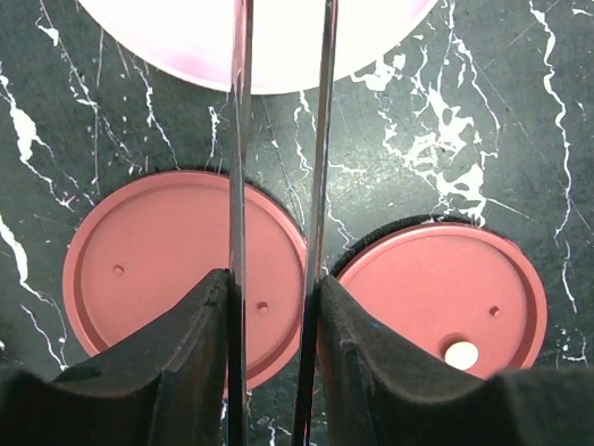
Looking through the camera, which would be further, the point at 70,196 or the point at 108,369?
the point at 70,196

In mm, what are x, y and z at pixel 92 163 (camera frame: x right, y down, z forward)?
(-112, -33, 264)

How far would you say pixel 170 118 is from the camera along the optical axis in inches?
10.25

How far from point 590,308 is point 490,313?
72mm

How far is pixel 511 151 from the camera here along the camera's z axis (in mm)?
288

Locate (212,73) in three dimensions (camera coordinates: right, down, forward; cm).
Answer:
(-4.1, -7.2, 23.7)

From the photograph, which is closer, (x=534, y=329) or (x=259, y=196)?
(x=259, y=196)

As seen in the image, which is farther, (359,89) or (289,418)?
(289,418)

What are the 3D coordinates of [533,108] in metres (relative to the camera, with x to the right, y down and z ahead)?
(0.133, -0.064, 0.280)

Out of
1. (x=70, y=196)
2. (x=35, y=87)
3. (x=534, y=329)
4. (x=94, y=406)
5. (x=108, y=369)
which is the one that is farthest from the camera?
(x=534, y=329)

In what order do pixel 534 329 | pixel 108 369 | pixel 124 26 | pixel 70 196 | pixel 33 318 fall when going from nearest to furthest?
1. pixel 108 369
2. pixel 124 26
3. pixel 70 196
4. pixel 33 318
5. pixel 534 329

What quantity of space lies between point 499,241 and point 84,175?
0.240 metres

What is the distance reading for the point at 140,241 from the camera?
10.96 inches

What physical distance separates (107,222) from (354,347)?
21.9 centimetres

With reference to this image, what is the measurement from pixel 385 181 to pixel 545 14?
0.121 m

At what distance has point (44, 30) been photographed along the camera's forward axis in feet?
0.784

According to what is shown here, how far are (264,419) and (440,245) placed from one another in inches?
6.53

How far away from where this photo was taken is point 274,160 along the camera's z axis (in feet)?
0.900

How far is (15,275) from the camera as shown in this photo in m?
0.280

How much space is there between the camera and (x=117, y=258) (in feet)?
0.920

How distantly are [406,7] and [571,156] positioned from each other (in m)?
0.138

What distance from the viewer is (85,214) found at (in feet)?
0.895

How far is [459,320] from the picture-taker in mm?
318
